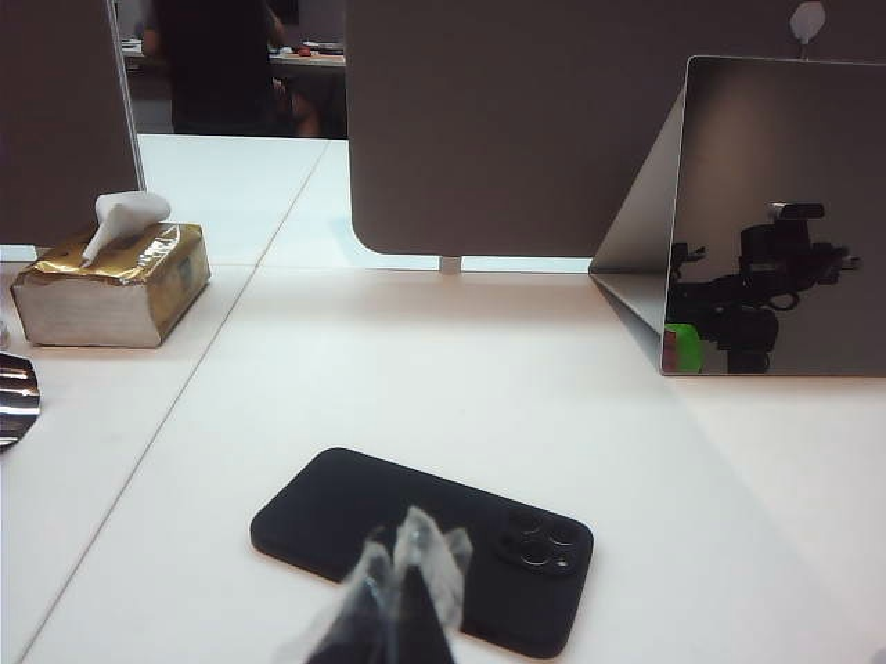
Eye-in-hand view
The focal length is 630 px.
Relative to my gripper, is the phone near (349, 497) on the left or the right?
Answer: left
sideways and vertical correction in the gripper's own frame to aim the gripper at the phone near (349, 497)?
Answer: left: 4.8 cm, then down: 15.8 cm
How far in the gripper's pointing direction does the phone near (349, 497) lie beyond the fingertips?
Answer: about 18.4 cm
